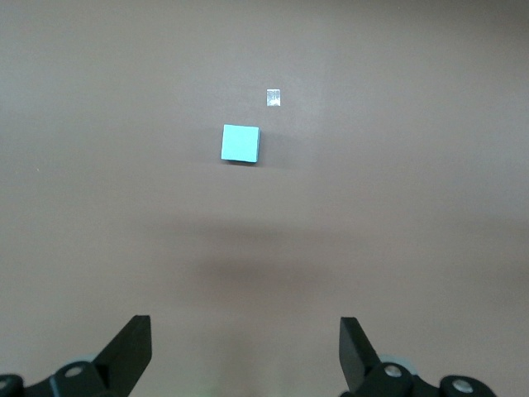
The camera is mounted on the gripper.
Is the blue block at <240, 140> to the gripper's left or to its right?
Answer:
For the blue block at <240, 140>, it's left.
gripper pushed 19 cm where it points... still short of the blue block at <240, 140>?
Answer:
yep
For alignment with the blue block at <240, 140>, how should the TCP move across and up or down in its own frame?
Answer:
It's 3.7 cm to the left and 13.4 cm up.
